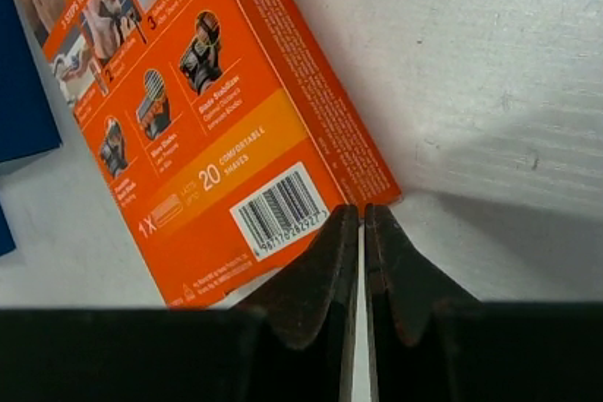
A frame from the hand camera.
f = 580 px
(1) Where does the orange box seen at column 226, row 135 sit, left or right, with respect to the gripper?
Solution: left
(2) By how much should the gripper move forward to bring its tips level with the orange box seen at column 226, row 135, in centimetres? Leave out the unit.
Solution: 2.7
